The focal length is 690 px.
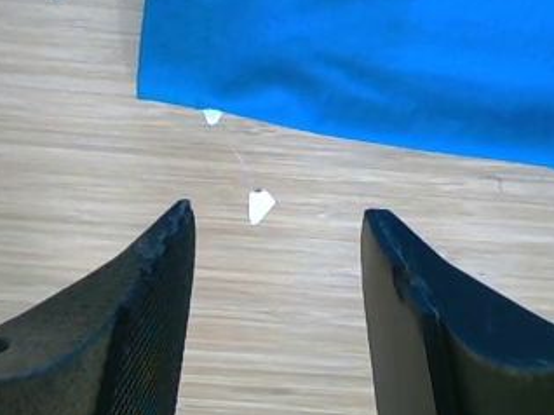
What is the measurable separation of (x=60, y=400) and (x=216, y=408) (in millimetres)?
280

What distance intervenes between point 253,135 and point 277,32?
0.041 metres

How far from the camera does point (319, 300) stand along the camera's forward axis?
0.916 feet

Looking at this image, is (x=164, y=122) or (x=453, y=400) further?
(x=164, y=122)

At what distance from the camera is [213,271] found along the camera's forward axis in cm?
27.1

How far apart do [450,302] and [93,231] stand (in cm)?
19.1

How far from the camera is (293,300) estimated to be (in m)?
0.280

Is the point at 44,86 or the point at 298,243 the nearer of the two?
the point at 44,86

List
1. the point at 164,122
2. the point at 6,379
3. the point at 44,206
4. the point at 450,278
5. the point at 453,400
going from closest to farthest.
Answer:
1. the point at 6,379
2. the point at 453,400
3. the point at 450,278
4. the point at 164,122
5. the point at 44,206

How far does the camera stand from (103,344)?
0.257 feet

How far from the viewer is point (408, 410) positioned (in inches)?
3.75

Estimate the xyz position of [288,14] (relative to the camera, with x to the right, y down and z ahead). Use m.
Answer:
(0.003, -0.057, 0.196)

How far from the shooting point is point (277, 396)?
322 millimetres

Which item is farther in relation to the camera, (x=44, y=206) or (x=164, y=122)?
(x=44, y=206)

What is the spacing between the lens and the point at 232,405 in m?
0.327

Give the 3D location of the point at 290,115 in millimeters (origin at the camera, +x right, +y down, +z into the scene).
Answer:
(4, -29, 216)

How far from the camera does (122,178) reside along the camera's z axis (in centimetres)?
24.3

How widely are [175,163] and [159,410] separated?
14.1 centimetres

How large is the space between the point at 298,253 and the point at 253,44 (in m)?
0.091

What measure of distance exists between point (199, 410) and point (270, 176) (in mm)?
143

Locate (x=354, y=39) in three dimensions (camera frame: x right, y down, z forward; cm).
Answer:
(2.3, -5.0, 20.0)

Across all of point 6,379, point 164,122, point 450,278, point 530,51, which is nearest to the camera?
point 6,379

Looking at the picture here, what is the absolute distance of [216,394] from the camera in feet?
1.058
